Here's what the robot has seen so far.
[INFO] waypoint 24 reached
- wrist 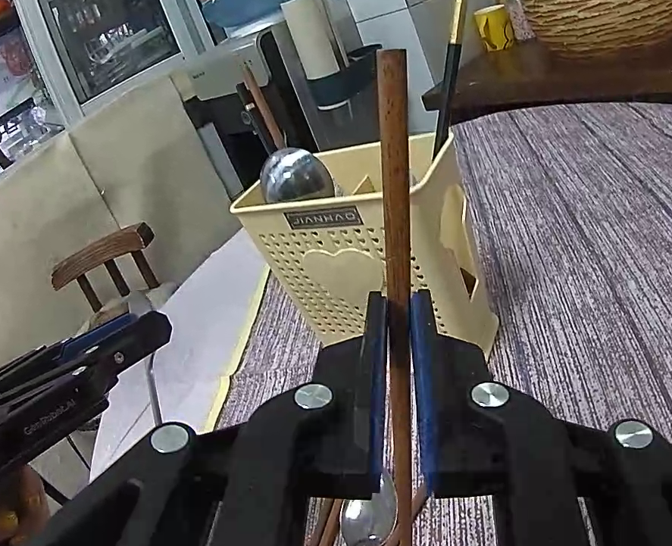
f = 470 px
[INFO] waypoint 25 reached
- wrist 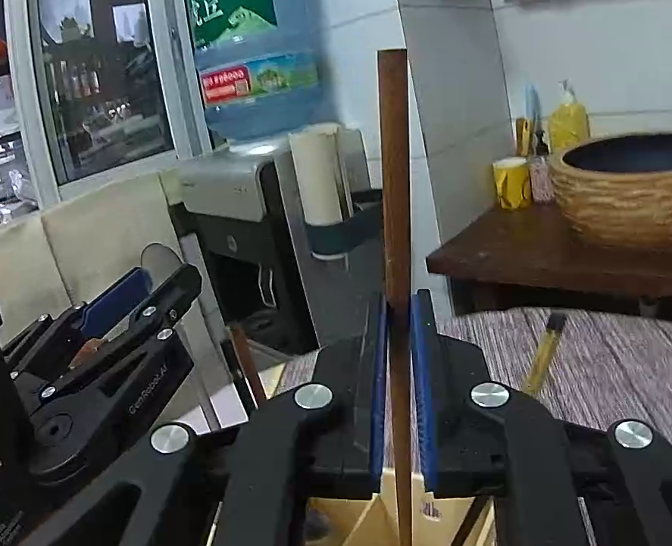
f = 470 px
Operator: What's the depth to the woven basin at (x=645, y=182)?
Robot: Around 22.3 inches
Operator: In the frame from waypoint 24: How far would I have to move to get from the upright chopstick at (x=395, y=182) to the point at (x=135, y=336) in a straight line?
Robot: Around 6.6 inches
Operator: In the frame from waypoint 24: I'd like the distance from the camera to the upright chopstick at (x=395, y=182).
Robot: Around 4.1 inches
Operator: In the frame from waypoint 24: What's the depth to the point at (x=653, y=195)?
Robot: Around 14.0 inches
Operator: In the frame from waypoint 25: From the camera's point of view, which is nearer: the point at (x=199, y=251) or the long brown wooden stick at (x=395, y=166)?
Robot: The long brown wooden stick at (x=395, y=166)
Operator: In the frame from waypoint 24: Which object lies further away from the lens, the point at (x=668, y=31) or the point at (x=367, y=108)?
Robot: The point at (x=367, y=108)
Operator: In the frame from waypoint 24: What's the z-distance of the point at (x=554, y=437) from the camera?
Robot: Around 2.7 inches
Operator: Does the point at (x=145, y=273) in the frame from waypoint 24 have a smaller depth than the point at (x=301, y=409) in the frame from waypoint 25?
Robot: Nope
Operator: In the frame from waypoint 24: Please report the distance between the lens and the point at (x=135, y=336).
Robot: Around 8.5 inches
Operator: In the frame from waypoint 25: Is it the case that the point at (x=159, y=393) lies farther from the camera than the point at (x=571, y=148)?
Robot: Nope
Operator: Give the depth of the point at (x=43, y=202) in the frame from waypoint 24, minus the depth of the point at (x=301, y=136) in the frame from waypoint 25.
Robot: 4.6 inches
